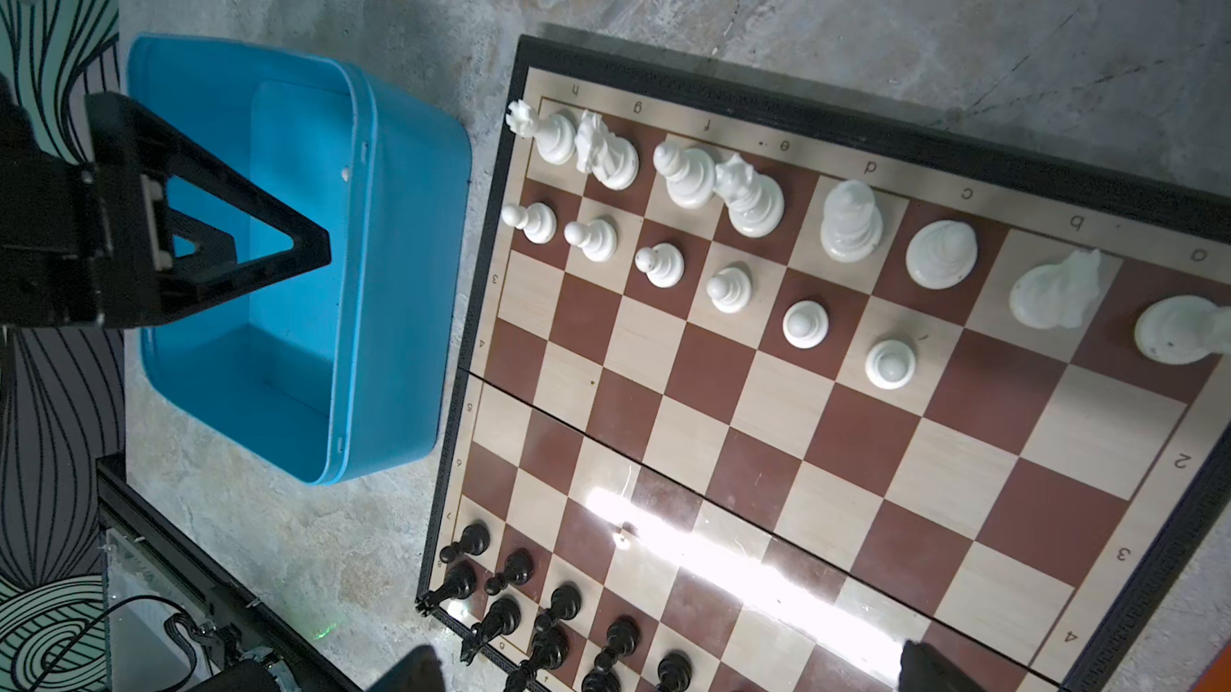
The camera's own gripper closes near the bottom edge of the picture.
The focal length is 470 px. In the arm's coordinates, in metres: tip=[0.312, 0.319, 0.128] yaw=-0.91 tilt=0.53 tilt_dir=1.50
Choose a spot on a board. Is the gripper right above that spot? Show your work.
Board: at (776, 440)
Going straight down, the gripper lands at: (766, 507)
Error right in the picture ≈ 0.004 m
Error up in the picture ≈ 0.026 m
Picture right, in the arm's axes = (cos(yaw), sin(yaw)) = (cos(-0.91), sin(-0.91)) = (0.614, -0.790)
Picture up, in the arm's axes = (-sin(yaw), cos(yaw)) = (0.790, 0.614)
Move = error right × picture right + error up × picture up = 0.004 × (0.614, -0.790) + 0.026 × (0.790, 0.614) = (0.023, 0.013) m
Target = tip + move = (0.312, 0.319) + (0.023, 0.013) = (0.335, 0.332) m
Distance to move = √(0.023² + 0.013²) = 0.026 m
Lined up (within 0.02 m)? 0.026 ≥ 0.02, so no
